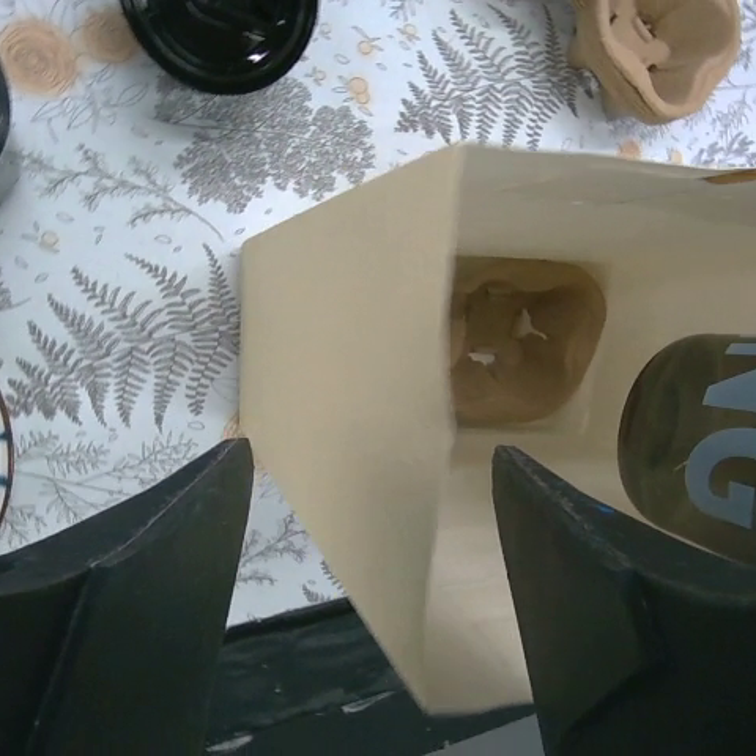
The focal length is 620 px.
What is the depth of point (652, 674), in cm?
6.6
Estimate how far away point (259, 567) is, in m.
0.387
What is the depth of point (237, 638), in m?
0.388
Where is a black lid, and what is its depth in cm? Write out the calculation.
Location: (218, 46)
Edges: (145, 47), (304, 47)
Apparent span = 304 - 145 = 159 px
Actual span ~ 7.3 cm
Distance from the camera = focal length * actual span / apparent span = 620 * 7.3 / 159 = 28.5 cm
